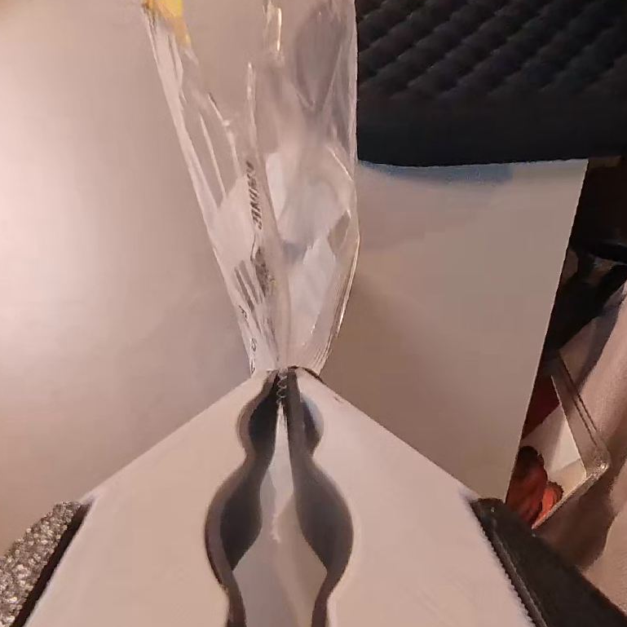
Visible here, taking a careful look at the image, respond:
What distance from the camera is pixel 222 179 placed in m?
0.159

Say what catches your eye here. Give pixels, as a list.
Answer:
- clear plastic bag (267,139)

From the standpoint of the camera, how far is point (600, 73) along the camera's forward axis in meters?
0.326

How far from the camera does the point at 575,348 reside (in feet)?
0.809

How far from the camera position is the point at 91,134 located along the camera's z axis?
32.0 cm

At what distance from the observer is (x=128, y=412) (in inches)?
8.51

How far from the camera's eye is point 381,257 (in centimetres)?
27.1

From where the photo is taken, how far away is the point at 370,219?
0.938 feet
